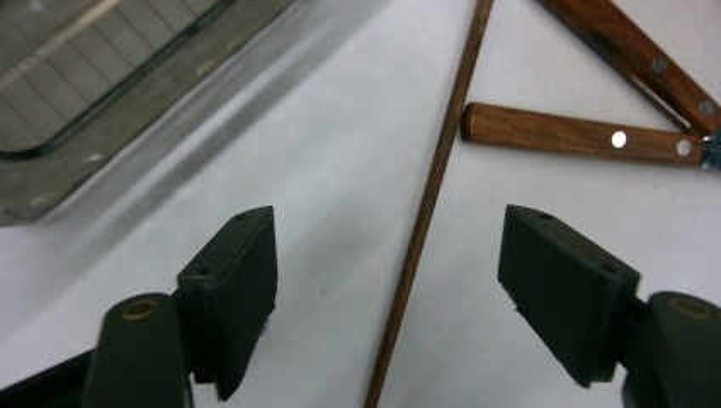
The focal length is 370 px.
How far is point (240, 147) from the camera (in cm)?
14.1
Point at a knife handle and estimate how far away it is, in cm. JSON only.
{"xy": [493, 124], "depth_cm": 14.0}
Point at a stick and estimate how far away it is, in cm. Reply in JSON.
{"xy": [451, 121], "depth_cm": 14.7}
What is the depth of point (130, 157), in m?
0.137
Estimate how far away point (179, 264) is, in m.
0.139
